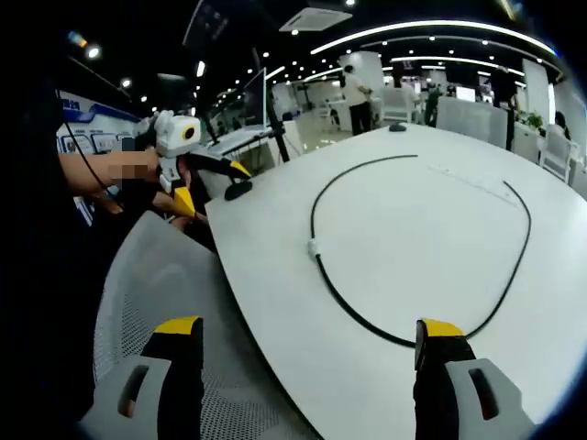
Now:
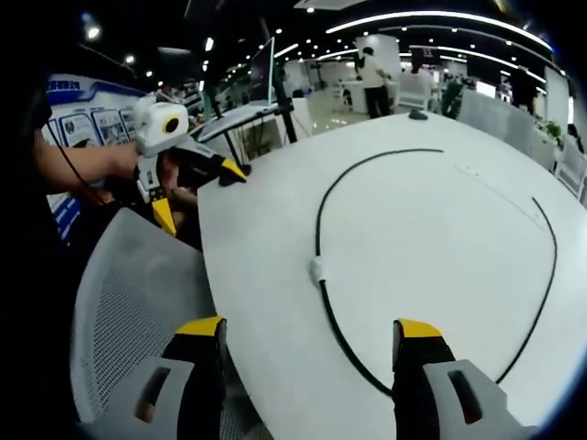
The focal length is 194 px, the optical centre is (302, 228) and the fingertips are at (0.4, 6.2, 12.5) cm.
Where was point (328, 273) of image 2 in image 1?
[322, 249]
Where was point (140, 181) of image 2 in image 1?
[163, 175]
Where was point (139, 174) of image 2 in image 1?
[162, 171]
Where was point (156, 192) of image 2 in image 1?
[177, 183]
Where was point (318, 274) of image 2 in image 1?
[313, 251]
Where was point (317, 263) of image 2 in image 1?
[313, 243]
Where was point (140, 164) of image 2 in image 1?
[162, 163]
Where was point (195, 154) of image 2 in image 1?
[207, 158]
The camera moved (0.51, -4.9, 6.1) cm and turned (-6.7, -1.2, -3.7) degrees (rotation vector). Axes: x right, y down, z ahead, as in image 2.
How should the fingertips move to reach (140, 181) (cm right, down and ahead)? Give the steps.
Match in image 1: (163, 175)
Lens distortion: too large to triangulate
Estimated depth ~ 16.6 cm
Right of the camera ~ -19.2 cm
Down from the camera ~ -5.6 cm
Offset = (right, down, depth) - fingertips = (-19.2, -5.6, 16.6) - (0.4, 6.2, 12.5) = (-19.6, -11.8, 4.1) cm
If I closed now, would that point be between the fingertips? no
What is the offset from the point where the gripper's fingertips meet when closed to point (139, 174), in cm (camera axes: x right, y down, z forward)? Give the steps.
Match in image 1: (162, 171)
Lens distortion: too large to triangulate
Estimated depth ~ 16.8 cm
Right of the camera ~ -19.8 cm
Down from the camera ~ -6.5 cm
Offset = (right, down, depth) - fingertips = (-19.8, -6.5, 16.8) - (0.4, 6.2, 12.5) = (-20.2, -12.7, 4.3) cm
If I closed now, would that point be between the fingertips? no
